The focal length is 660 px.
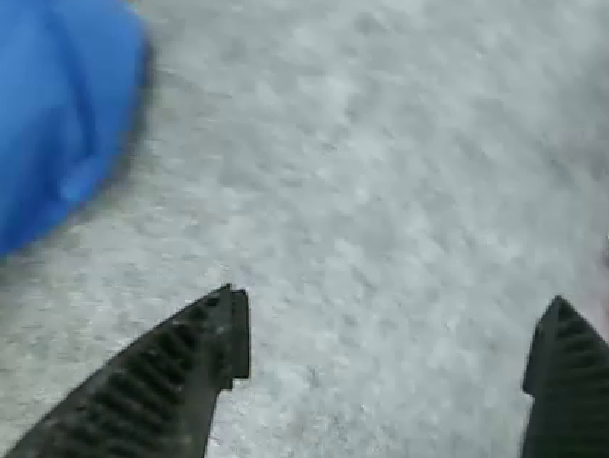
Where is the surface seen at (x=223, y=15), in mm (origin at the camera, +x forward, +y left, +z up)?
(232, 28, 75)

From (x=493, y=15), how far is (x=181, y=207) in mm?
133

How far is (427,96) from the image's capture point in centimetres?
24.3

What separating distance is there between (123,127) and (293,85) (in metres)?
0.064

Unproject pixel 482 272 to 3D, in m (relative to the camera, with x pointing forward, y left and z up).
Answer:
(0.262, -0.070, -0.017)

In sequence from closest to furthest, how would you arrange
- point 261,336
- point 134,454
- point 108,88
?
point 134,454 < point 108,88 < point 261,336

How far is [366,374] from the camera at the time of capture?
0.277m

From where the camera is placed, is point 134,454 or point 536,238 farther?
point 536,238

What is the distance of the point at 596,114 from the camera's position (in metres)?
0.247

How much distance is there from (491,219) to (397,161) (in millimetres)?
44

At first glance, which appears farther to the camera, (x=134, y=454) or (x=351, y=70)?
(x=351, y=70)

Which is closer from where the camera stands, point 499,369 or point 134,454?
point 134,454

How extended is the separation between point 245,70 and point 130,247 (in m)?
0.080

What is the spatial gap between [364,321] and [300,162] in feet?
0.231

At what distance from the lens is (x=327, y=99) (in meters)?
0.241

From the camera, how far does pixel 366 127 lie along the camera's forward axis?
0.245 meters

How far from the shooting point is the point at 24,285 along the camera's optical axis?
257 millimetres

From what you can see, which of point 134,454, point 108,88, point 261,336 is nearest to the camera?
point 134,454

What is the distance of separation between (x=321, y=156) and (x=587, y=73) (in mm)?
101

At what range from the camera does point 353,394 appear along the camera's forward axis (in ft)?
0.921

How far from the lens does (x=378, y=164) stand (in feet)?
0.816

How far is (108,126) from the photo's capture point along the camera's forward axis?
23.2 centimetres

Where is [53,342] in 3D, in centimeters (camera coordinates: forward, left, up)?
(26.4, 10.0, -4.5)
